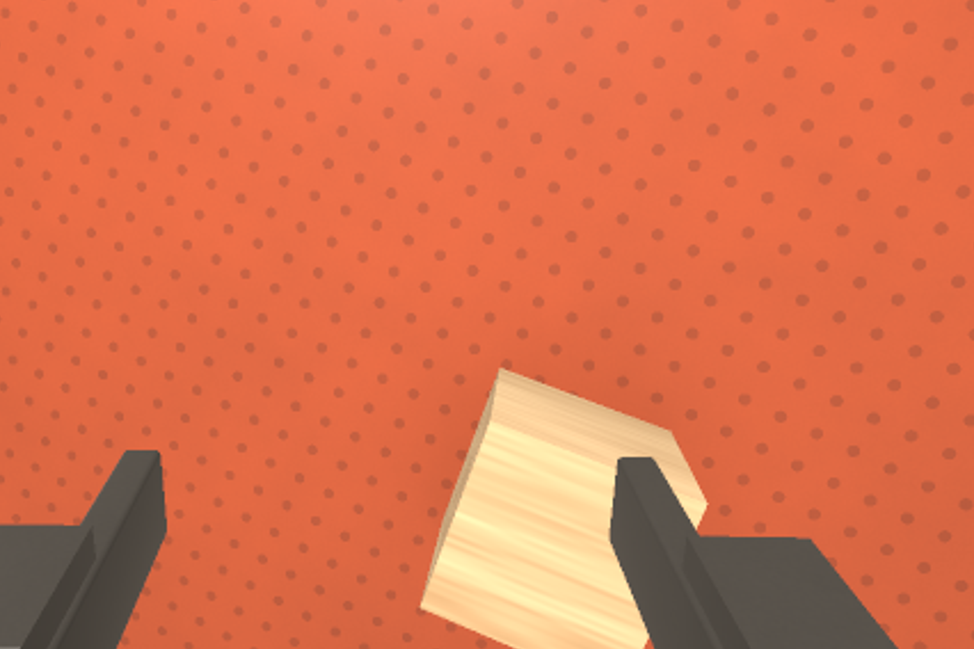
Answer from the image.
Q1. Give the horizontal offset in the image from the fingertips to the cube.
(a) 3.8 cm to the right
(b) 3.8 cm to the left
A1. a

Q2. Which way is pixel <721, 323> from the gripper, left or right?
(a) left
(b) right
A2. b

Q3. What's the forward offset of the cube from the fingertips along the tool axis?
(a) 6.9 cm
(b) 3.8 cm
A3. b

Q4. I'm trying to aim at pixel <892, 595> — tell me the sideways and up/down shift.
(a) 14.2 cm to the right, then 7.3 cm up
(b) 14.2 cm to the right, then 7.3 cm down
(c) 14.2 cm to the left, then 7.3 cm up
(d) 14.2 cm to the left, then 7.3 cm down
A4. b

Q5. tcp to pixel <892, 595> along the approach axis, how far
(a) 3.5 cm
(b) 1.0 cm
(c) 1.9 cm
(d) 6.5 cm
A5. d

